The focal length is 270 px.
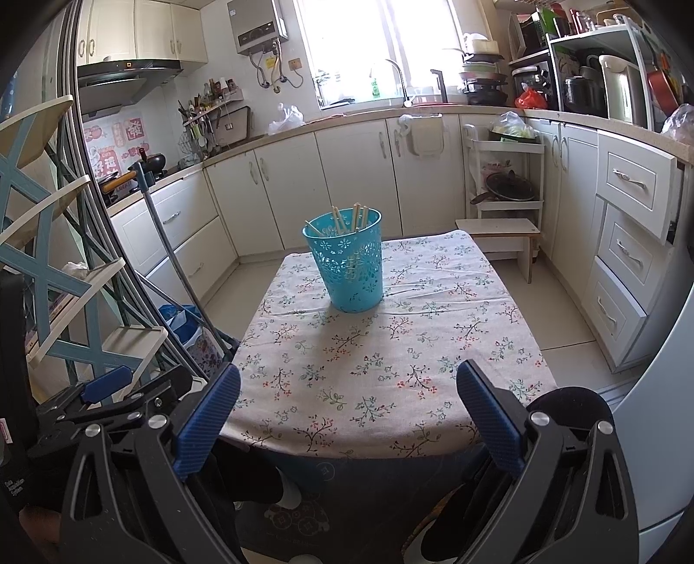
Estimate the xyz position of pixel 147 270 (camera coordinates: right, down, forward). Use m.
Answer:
(-0.971, -0.100, 1.016)

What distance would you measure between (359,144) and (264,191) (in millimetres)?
621

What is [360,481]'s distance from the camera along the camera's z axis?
0.577 metres

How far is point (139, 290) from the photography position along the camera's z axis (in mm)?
535

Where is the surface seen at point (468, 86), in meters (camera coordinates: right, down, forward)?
(0.787, -1.345, 1.246)

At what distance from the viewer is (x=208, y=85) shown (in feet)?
4.591

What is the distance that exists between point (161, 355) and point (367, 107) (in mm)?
1834

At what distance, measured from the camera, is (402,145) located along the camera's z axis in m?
1.186

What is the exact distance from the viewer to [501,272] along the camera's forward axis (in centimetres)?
116.2

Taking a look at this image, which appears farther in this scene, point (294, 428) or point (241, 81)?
point (241, 81)

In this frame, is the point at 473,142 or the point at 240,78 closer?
the point at 473,142

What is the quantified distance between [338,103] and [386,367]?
1851 millimetres

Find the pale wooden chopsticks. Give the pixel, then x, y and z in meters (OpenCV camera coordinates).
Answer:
(354, 217), at (0.009, -0.133, 0.474)

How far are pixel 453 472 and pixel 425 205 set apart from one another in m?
1.255

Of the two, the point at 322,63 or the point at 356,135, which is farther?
the point at 322,63

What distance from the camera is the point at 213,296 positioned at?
152.9 cm

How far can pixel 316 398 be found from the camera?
349 mm

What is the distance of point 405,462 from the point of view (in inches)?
23.66
